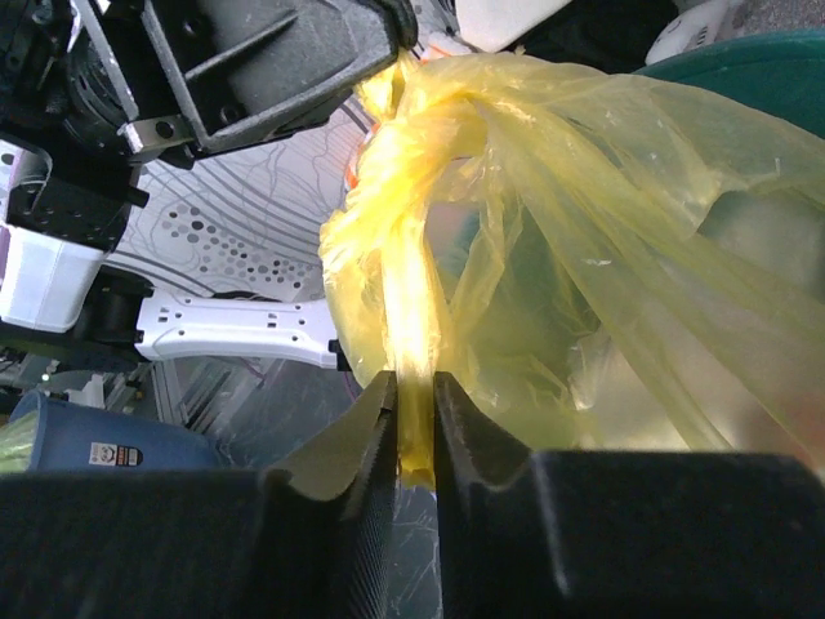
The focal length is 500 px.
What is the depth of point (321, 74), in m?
0.152
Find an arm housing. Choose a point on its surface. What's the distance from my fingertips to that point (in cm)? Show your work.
Where the fingertips would meet: at (414, 378), depth ≈ 14.9 cm
Arm housing: at (245, 329), depth ≈ 50.2 cm
Ahead = object depth - fingertip depth = 50.2 - 14.9 = 35.3 cm
Right of the fingertips ≈ -16.9 cm
Down from the fingertips ≈ -0.5 cm
Total distance = sqrt(ahead^2 + right^2 + down^2) = sqrt(35.3^2 + (-16.9)^2 + (-0.5)^2) = 39.1 cm
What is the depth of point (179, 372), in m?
1.076
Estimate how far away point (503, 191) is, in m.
0.171
